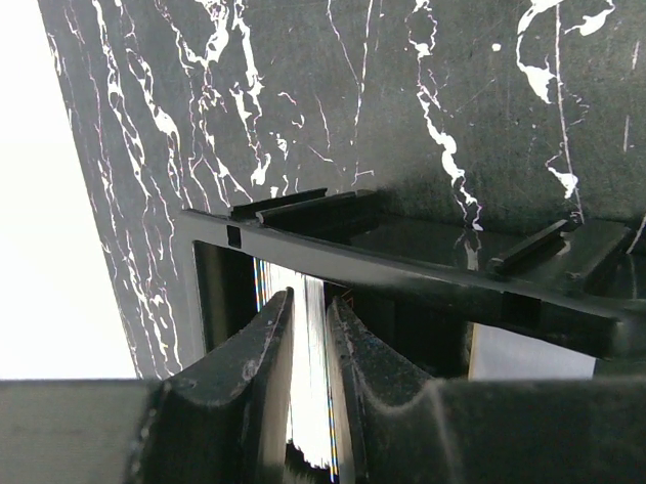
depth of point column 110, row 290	17.7 inches
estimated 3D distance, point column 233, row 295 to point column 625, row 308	5.0 inches
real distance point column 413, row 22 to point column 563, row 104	2.5 inches
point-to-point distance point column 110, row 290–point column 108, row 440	18.4 inches
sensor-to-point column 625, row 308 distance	2.8 inches
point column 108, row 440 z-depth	1.2 inches
